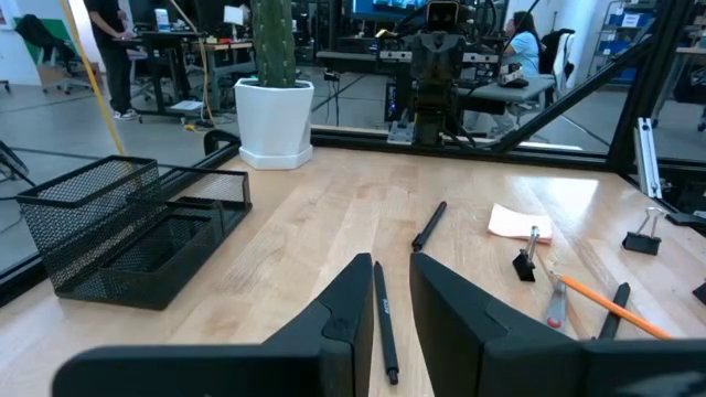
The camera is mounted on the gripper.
vertical gripper-frame offset to the black pen @ x=383, y=303? Seen from the wrist camera, the black pen @ x=383, y=303 sits off the gripper axis vertically, at 0.140 m down.
Need the left-right offset of the black organizer @ x=128, y=227 wrt the fingertips. The off-center distance of the black organizer @ x=128, y=227 from the gripper centerline is 0.235 m to the left.
find the forward offset of the black pen @ x=383, y=303 from the fingertips along the gripper's pointing direction Only counting the approach direction, the black pen @ x=383, y=303 is forward of the fingertip plane by 0.174 m.
How far away does the black organizer @ x=128, y=227 sit from the point where this was shot? From the viewpoint of this photo, the black organizer @ x=128, y=227 is 0.349 m away.
